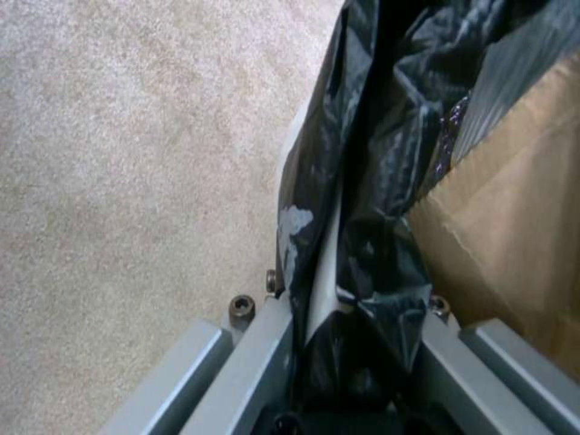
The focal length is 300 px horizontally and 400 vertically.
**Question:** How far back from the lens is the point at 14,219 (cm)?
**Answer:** ~28.5 centimetres

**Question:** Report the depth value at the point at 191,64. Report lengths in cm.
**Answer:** ~45.1 centimetres

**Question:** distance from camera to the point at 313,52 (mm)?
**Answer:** ~699 millimetres

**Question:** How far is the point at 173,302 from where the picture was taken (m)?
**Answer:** ~0.381 metres

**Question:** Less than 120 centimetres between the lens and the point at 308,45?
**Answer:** yes

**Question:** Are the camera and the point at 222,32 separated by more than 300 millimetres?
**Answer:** yes

